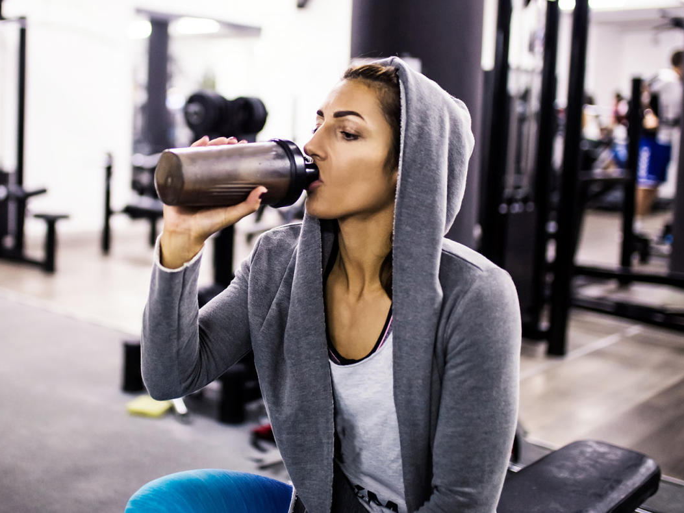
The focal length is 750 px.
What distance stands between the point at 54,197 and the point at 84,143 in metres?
0.59

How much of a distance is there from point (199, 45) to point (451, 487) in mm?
16111

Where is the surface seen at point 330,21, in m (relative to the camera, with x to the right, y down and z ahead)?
(-0.10, -2.09, 6.72)

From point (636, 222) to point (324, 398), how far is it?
30.7ft

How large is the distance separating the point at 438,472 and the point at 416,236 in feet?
1.11

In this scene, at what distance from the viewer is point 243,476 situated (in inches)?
51.9

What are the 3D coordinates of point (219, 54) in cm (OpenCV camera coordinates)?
(-267, -438, 1636)

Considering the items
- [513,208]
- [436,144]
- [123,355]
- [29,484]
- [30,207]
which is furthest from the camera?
[30,207]

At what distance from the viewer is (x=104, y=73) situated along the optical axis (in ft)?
23.5

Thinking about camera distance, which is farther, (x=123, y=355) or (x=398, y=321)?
(x=123, y=355)

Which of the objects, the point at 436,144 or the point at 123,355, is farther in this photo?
the point at 123,355

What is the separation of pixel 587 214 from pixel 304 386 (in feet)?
35.9

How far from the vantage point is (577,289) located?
18.4 feet

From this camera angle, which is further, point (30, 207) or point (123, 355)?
point (30, 207)

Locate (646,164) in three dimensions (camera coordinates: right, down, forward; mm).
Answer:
(3125, -943, 7778)

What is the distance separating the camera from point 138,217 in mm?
6297

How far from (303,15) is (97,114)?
85.6 inches

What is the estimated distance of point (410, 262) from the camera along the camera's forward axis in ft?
3.56

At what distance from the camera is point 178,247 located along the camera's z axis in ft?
3.55

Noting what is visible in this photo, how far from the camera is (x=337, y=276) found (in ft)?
4.27

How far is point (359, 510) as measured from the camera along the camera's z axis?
1227 millimetres

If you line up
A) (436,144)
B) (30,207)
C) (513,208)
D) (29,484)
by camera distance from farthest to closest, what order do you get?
(30,207) > (513,208) > (29,484) > (436,144)

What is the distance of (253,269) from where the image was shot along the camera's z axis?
1.29m
